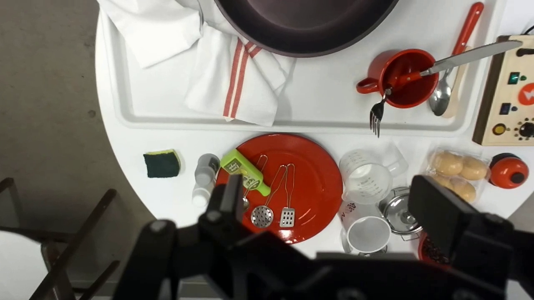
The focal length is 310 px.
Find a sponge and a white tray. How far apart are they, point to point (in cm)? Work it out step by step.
Sponge: pixel (162, 163), depth ≈ 60.9 cm
White tray: pixel (175, 125), depth ≈ 57.0 cm
Difference in the image plane ≈ 8.2 cm
Depth difference = 60.9 - 57.0 = 3.9 cm
Distance = sqrt(difference in the image plane^2 + depth difference^2) = sqrt(8.2^2 + 3.9^2) = 9.1 cm
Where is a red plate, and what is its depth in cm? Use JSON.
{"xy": [313, 179], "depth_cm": 60.1}
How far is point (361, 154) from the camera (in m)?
0.57
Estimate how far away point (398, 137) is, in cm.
57.6
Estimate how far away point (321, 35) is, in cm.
50.0
